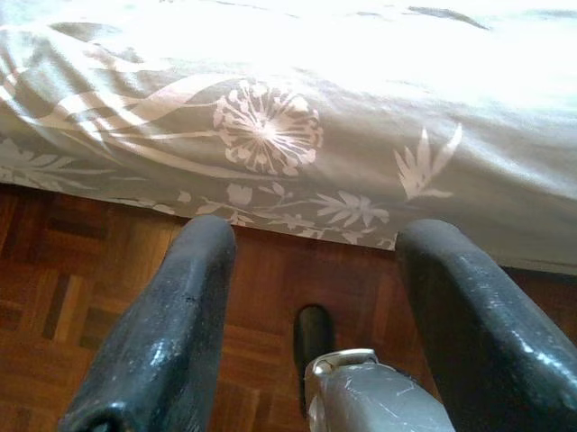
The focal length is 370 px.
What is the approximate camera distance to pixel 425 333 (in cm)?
8.7

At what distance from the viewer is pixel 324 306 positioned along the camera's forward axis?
27.01 inches

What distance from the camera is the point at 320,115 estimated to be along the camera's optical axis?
0.286 m

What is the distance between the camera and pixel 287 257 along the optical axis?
0.704m

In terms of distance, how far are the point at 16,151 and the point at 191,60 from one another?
0.654 feet

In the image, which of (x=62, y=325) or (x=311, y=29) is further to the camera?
(x=62, y=325)

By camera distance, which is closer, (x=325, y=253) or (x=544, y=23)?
(x=544, y=23)

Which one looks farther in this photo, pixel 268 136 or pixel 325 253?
pixel 325 253

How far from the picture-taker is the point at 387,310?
2.219 ft

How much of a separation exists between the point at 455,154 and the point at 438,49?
0.082 metres

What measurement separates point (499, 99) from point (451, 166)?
0.194ft

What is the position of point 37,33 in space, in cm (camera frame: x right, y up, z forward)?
(-21.1, 15.3, 30.6)

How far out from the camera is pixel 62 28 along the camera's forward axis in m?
0.306

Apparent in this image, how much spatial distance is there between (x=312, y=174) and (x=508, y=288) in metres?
0.249

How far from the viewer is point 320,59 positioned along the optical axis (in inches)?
11.24

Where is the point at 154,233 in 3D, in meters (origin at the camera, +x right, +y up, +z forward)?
(-0.263, -0.038, 0.719)

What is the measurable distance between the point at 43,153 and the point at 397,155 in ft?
1.053

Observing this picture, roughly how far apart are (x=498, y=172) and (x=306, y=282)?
466mm

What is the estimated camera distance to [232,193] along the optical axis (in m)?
0.360

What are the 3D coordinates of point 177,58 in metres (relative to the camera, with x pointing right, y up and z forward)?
(-0.090, 0.128, 0.297)

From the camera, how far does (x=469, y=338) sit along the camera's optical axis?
65mm
